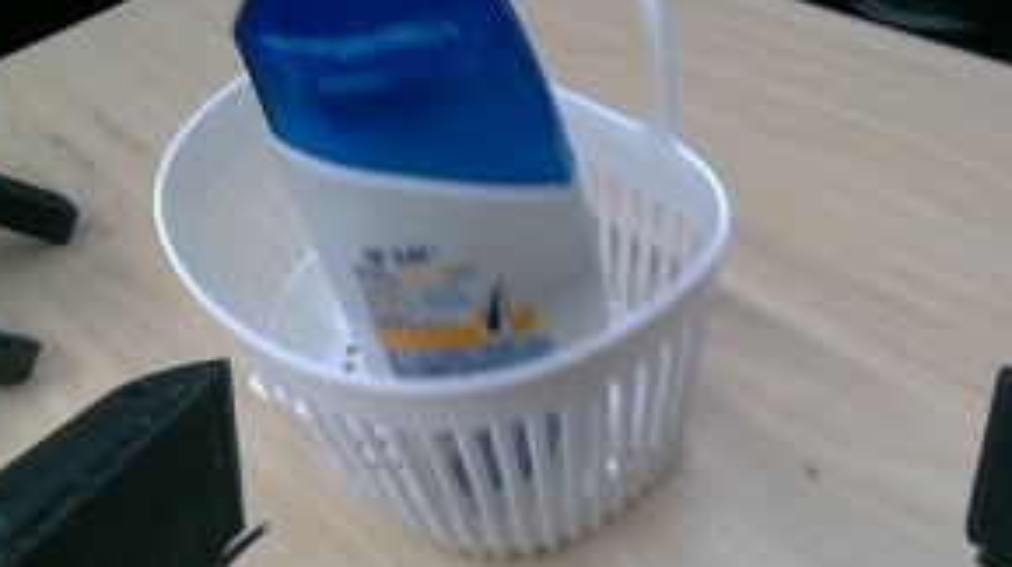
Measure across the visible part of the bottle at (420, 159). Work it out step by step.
Actual span ≈ 5.0 cm
Endpoints: (297, 203), (558, 111)
Apparent span = sqrt((558 - 297)^2 + (203 - 111)^2) = 277 px
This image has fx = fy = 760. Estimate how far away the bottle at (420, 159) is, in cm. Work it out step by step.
Distance = focal length * actual span / apparent span = 760 * 5.0 / 277 = 13.7 cm
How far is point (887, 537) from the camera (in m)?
0.23
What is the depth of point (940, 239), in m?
0.30
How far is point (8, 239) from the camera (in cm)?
35.9
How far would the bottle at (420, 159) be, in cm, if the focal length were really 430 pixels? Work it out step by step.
Distance = focal length * actual span / apparent span = 430 * 5.0 / 277 = 7.8 cm
